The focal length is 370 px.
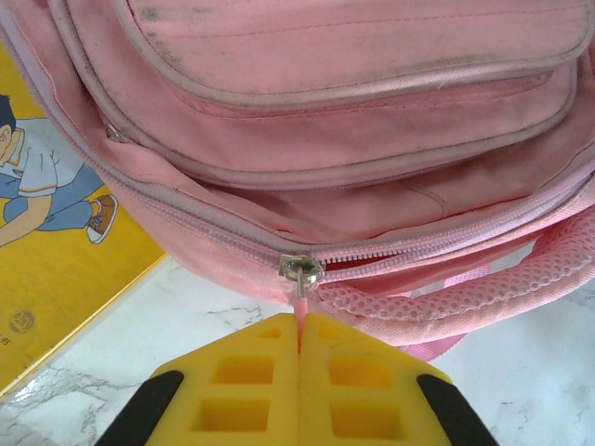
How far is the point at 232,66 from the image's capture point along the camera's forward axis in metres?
0.130

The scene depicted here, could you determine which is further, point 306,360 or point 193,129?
point 193,129

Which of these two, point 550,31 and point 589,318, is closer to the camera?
point 550,31

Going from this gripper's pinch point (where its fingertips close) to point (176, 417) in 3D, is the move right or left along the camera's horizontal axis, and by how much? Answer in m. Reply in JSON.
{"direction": "left", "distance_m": 0.019}

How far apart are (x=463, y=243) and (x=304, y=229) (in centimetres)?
5.4

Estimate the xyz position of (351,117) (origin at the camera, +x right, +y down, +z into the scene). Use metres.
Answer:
(0.022, -0.041, 0.143)

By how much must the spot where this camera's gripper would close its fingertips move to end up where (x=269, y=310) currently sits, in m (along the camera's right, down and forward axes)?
(-0.015, 0.017, 0.096)

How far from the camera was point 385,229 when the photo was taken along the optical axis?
0.445 feet

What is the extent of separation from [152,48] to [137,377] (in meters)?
0.147

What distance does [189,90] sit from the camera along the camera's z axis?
0.413 feet

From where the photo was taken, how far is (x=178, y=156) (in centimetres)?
13.3

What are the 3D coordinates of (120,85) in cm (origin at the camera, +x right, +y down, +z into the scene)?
(-6.5, -5.0, 13.3)

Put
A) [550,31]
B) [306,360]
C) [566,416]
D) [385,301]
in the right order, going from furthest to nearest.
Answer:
[566,416] → [550,31] → [385,301] → [306,360]

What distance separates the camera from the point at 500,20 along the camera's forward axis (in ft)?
0.506

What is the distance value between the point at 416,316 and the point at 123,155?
113mm

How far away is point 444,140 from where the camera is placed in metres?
0.149

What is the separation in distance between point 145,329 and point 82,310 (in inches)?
1.21

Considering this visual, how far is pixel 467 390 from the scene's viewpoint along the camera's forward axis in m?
0.206

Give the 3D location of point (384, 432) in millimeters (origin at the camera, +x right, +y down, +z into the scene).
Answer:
(14, 35, 59)

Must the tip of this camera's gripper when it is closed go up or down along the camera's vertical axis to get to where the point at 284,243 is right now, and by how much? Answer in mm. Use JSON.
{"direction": "up", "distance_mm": 23}

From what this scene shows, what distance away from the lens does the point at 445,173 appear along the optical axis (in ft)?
0.503

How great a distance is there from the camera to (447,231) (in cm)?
11.7

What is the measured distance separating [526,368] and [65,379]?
25.1 cm

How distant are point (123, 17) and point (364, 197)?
0.109 meters

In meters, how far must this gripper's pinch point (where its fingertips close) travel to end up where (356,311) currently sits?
0.031

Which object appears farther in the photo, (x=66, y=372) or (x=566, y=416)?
(x=566, y=416)

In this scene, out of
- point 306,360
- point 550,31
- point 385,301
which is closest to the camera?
point 306,360
